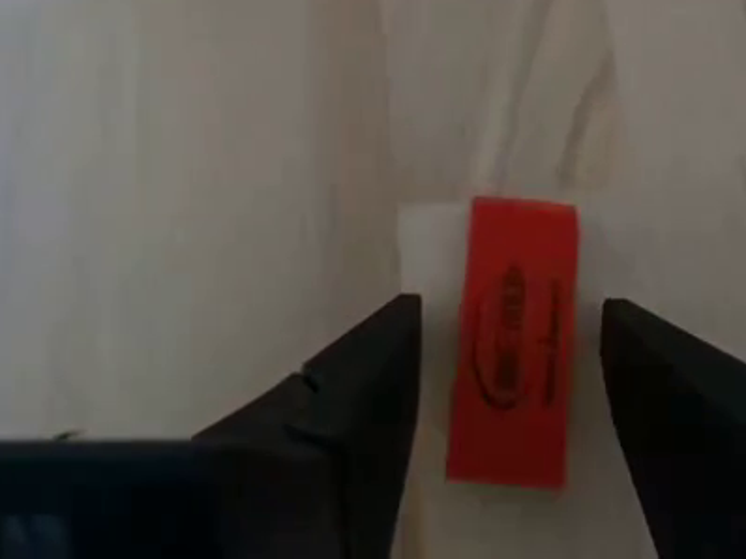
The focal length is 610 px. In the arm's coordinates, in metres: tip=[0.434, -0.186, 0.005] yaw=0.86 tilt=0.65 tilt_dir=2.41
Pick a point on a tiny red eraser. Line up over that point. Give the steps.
Tiny red eraser: at (514, 340)
Spot straight below the gripper: (522, 332)
Offset right in the picture ≈ -0.002 m
Offset up in the picture ≈ -0.001 m
Picture right, in the arm's axes = (cos(yaw), sin(yaw)) = (cos(0.86), sin(0.86)) = (0.652, 0.758)
Picture up, in the arm's axes = (-sin(yaw), cos(yaw)) = (-0.758, 0.652)
Move = offset right × picture right + offset up × picture up = -0.002 × (0.652, 0.758) + (-0.001) × (-0.758, 0.652) = (-0.001, -0.002) m
Target = tip + move = (0.434, -0.186) + (-0.001, -0.002) = (0.433, -0.188) m
Distance to move = √((-0.001)² + (-0.002)²) = 0.002 m
Lined up already (within 0.02 m)? 0.002 < 0.02, so yes
